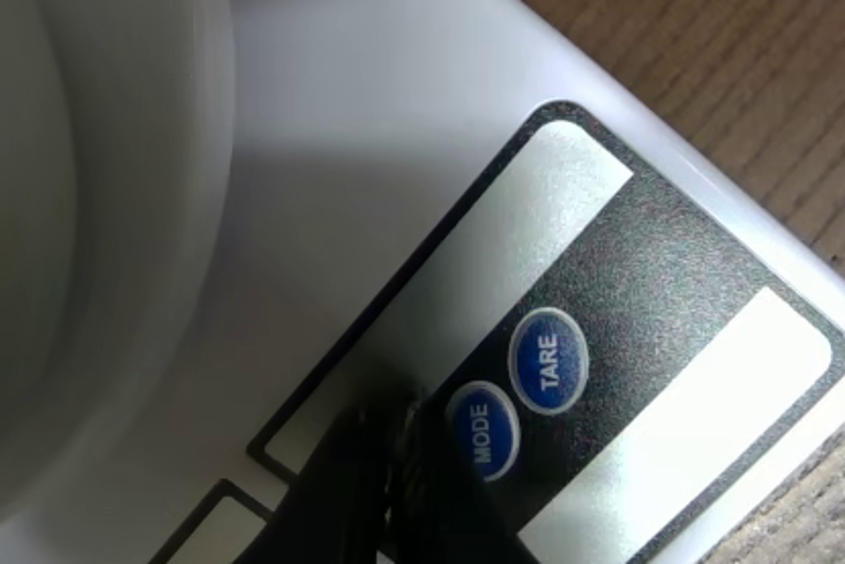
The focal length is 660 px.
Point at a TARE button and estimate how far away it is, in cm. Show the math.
Position in the image: (548, 347)
Edge pixels: (548, 308), (548, 414)
Size in the image = 414 − 308 = 106 px
Real size ≈ 1.5 cm
Depth = focal length × real size ÷ size in the image = 660 × 1.5 ÷ 106 = 9.3 cm
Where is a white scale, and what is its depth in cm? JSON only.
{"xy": [432, 186], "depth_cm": 8.9}
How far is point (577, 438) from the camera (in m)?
0.093
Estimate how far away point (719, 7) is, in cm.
10.1
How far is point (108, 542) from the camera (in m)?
0.101
